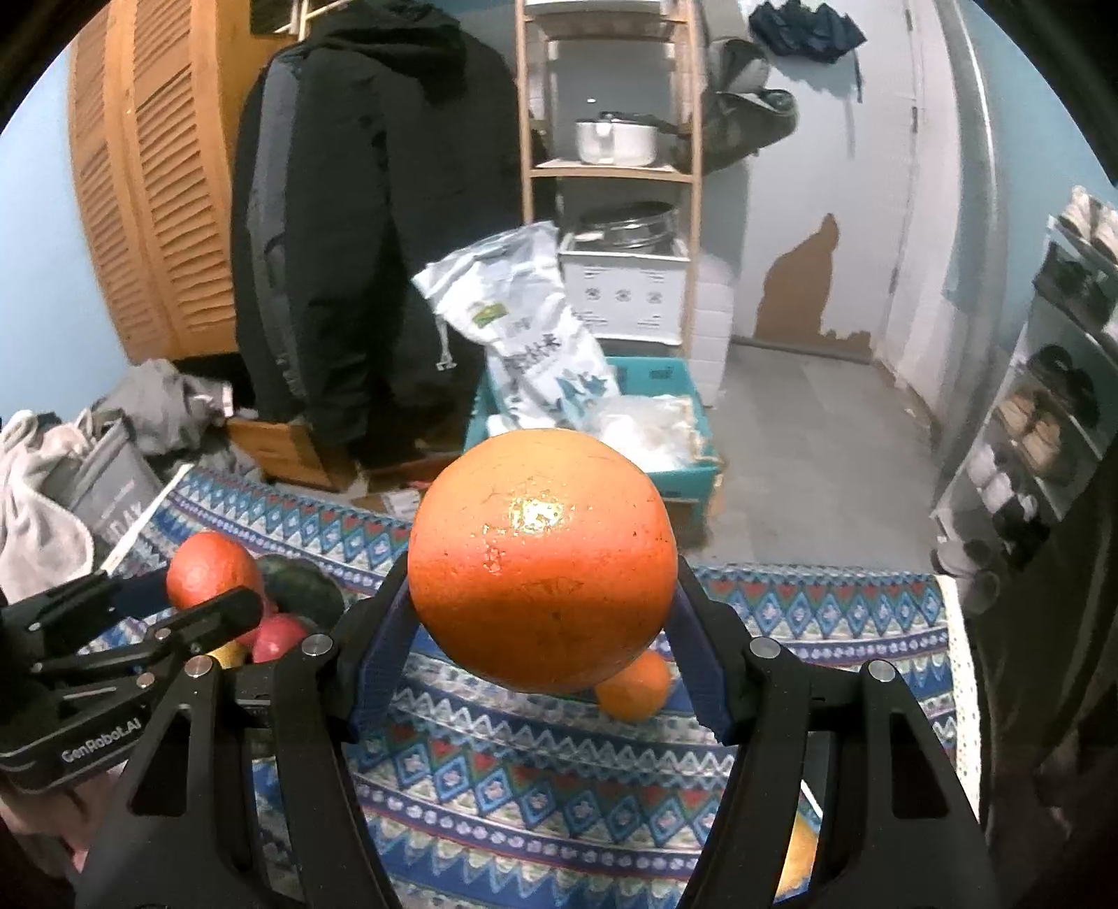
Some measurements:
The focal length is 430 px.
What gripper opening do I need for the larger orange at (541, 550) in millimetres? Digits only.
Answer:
62
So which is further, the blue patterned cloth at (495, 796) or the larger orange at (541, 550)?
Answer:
blue patterned cloth
